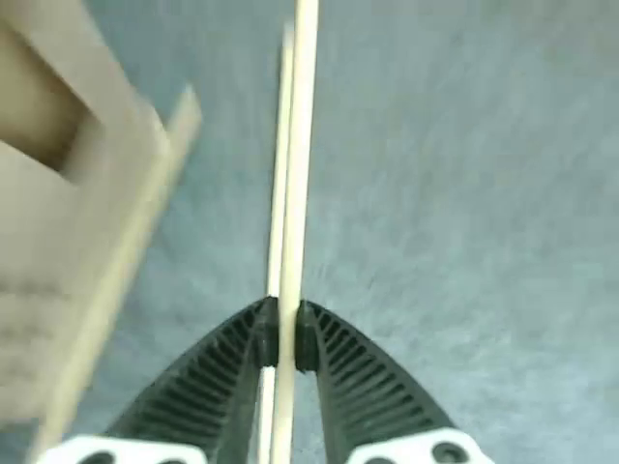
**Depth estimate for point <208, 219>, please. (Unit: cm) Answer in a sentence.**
Point <208, 219> has a depth from the camera of 20.9cm.

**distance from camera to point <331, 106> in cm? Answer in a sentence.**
The estimated depth of point <331, 106> from the camera is 22.2cm.

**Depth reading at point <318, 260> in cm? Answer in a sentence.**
The camera is separated from point <318, 260> by 21.2cm.

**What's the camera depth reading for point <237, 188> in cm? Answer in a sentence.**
Measured from the camera, point <237, 188> is 21.2cm away.

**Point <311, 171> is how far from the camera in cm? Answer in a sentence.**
Point <311, 171> has a depth from the camera of 21.9cm.

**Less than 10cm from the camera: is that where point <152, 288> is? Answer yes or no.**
No

